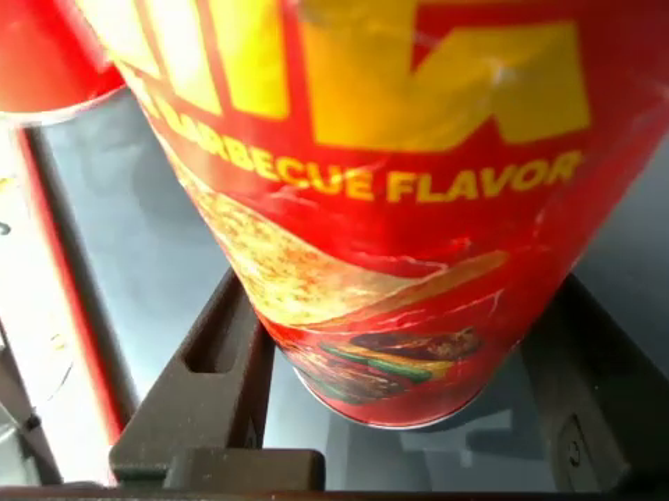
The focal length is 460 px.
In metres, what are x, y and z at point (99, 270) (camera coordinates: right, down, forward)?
(-0.107, 0.009, 0.214)

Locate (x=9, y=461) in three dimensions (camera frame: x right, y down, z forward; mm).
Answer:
(-219, 143, 322)

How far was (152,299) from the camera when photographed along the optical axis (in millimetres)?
202

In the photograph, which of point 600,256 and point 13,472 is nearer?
point 600,256

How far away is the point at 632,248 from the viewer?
200mm

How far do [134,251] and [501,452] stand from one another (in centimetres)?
17.8

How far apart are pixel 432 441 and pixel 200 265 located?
0.406ft

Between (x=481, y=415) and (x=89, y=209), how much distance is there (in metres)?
0.207

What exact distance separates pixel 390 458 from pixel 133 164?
19.6 centimetres

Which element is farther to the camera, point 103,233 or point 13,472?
point 13,472

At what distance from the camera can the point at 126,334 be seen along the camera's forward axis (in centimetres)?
19.6

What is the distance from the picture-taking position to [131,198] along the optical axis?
0.237 meters

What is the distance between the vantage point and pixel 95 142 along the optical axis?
0.261 m

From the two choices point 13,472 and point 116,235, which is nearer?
point 116,235

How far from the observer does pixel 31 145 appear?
0.870 ft

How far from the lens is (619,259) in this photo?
19.8cm

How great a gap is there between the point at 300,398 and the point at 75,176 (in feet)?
0.566

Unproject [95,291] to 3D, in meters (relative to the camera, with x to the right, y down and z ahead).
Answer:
(-0.106, 0.018, 0.209)

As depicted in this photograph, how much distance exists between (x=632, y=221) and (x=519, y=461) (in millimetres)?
126

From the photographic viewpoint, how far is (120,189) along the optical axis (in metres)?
0.241

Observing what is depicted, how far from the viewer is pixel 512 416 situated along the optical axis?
16.6 cm
